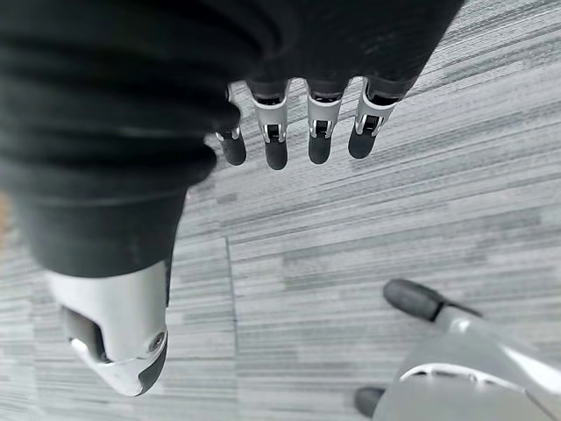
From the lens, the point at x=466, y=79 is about 53.7 cm away.
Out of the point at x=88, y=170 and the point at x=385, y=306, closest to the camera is the point at x=88, y=170.
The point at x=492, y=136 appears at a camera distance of 51.2 cm.
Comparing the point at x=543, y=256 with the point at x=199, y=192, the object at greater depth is the point at x=199, y=192.
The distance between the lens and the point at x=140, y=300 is 7.1 cm.
